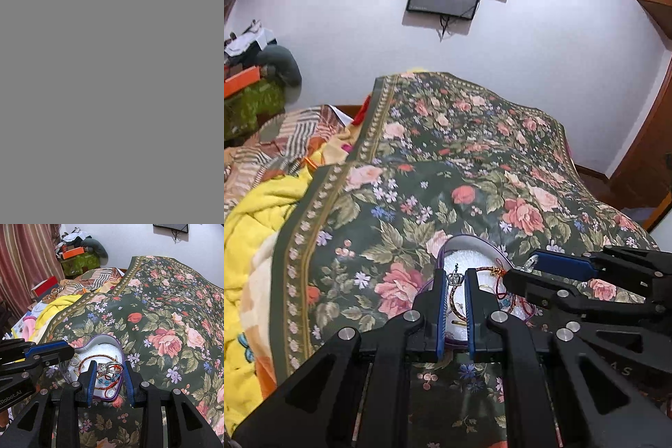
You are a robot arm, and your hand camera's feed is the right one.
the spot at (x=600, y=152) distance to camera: 1.60 metres
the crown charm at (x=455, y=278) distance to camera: 0.17 metres
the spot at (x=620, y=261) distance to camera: 0.12 metres
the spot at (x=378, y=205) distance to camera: 0.22 metres
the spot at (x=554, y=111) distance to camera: 1.30 metres
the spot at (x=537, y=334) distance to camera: 0.07 metres
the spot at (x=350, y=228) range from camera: 0.19 metres
